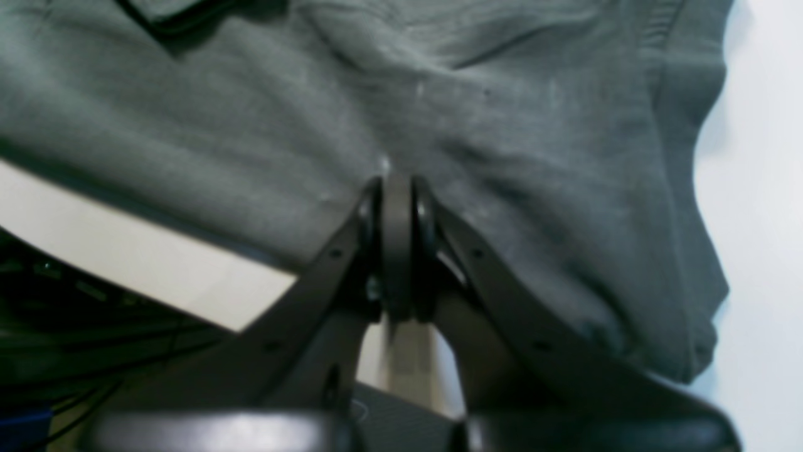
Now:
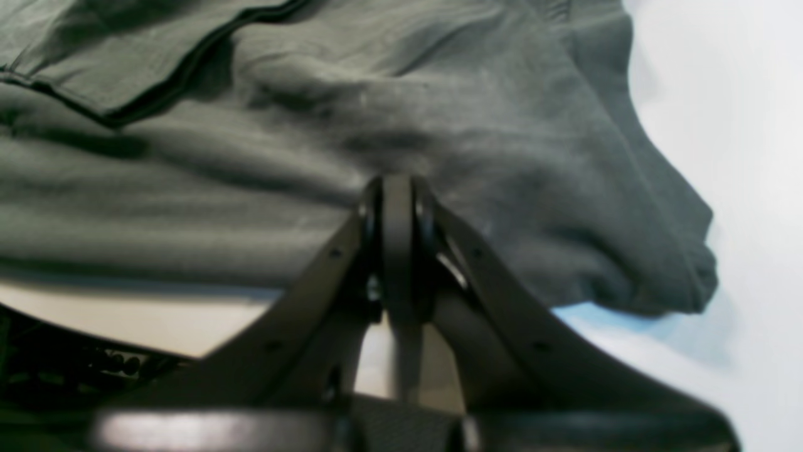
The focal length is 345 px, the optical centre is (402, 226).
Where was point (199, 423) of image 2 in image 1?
on the gripper
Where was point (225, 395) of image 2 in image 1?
on the gripper
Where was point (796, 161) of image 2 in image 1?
out of view
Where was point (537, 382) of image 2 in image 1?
on the gripper
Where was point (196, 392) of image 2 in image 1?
on the gripper
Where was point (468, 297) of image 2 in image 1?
on the gripper
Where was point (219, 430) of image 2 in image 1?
on the gripper
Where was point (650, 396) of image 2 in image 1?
on the gripper
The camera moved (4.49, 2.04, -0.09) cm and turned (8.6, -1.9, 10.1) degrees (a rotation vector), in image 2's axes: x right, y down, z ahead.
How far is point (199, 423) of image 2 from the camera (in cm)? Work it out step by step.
Same point in image 1: it moves with the camera, so can't triangulate
Estimated depth ≈ 3.8 cm
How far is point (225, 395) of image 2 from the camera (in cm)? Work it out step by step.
Same point in image 1: it moves with the camera, so can't triangulate
Estimated depth ≈ 4.7 cm
